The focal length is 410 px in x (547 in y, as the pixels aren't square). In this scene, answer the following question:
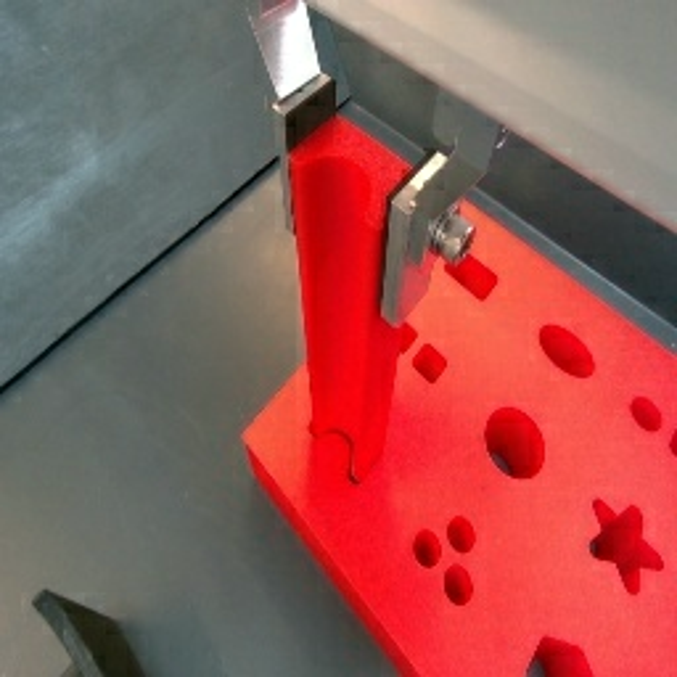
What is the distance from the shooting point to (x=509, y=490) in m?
0.230

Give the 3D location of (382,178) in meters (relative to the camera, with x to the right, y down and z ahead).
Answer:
(0.014, -0.034, 0.116)

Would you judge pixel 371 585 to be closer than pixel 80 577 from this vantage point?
Yes

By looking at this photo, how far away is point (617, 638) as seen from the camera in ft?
0.652

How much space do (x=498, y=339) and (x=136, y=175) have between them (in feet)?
1.024

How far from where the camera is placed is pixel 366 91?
457mm

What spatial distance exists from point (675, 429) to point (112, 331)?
1.303ft

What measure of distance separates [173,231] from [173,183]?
0.033 meters

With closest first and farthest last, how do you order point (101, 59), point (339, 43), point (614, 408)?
point (614, 408) < point (101, 59) < point (339, 43)

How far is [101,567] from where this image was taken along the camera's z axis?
0.258m

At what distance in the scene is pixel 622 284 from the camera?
35.1cm

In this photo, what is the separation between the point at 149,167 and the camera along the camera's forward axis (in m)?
0.363

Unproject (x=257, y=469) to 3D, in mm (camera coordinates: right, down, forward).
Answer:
(-46, 62, 261)

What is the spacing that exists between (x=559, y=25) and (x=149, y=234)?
356mm

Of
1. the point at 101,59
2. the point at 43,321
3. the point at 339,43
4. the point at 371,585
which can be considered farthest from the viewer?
the point at 339,43

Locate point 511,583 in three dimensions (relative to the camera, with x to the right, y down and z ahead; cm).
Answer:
(9.2, 9.4, 20.9)

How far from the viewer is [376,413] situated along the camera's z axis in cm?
18.3

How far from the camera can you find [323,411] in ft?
0.651

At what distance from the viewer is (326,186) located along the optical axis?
12.6 centimetres

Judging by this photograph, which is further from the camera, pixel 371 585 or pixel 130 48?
pixel 130 48

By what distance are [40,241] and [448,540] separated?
1.114ft

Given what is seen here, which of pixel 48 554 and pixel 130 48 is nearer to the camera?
pixel 48 554

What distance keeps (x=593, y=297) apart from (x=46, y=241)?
414 millimetres
